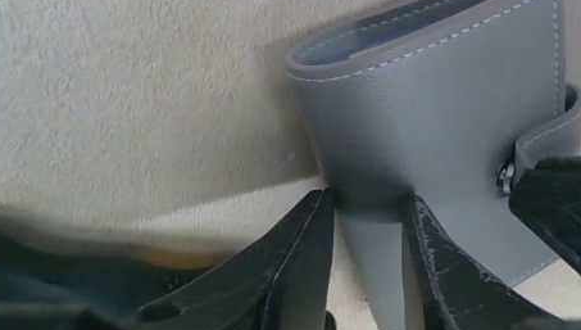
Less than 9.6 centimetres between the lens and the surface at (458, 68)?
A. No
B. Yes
A
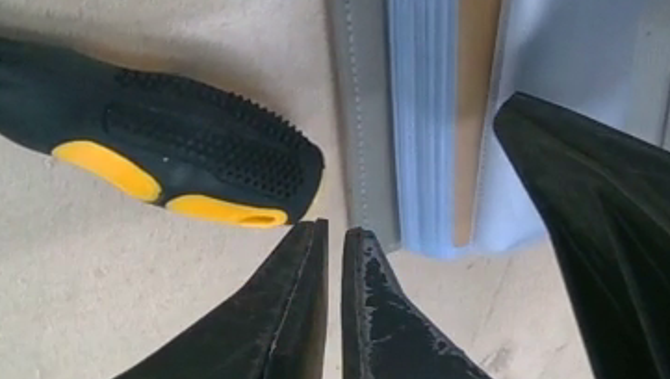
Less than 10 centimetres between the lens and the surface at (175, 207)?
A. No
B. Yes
A
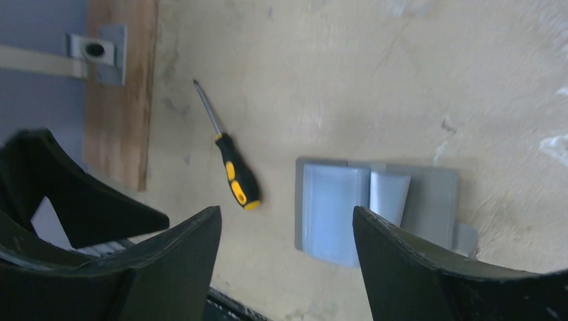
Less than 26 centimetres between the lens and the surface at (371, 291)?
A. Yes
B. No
A
